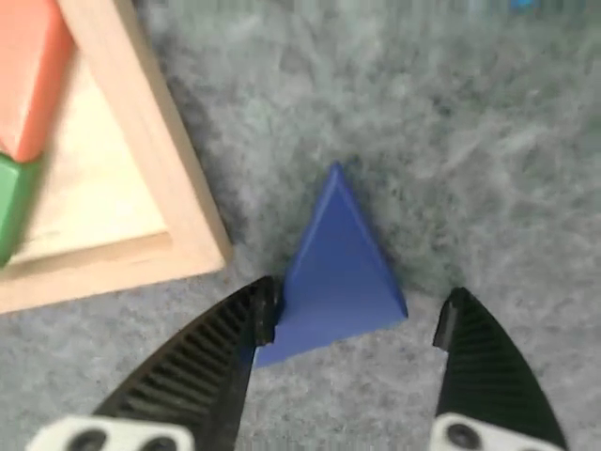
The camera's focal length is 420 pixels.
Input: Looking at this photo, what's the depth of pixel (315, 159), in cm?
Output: That's 10.0 cm.
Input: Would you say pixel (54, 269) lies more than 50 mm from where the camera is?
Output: yes
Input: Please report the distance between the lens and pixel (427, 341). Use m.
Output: Maybe 0.130 m.
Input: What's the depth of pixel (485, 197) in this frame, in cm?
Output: 10.4 cm.
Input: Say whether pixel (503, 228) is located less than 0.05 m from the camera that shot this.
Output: no
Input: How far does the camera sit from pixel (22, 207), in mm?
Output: Maybe 100 mm.
